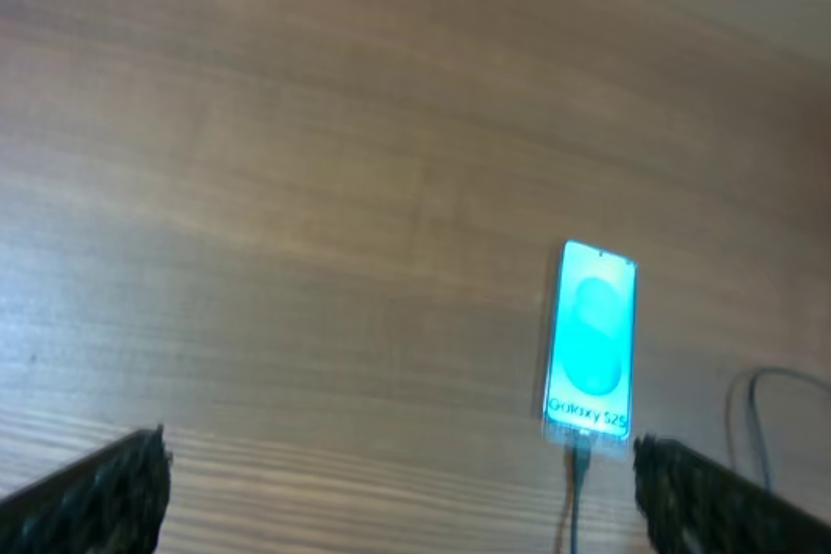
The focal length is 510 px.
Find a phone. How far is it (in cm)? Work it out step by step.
Location: (590, 349)
Edge pixels: (585, 433), (599, 249)
Span in the image = √((599 - 585)² + (433 - 249)²) = 185 px
Actual span ≈ 14.8 cm
Distance = focal length × actual span / span in the image = 510 × 14.8 / 185 = 40.8 cm
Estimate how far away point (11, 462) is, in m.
0.268
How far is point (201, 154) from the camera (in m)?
0.350
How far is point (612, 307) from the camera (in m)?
0.403
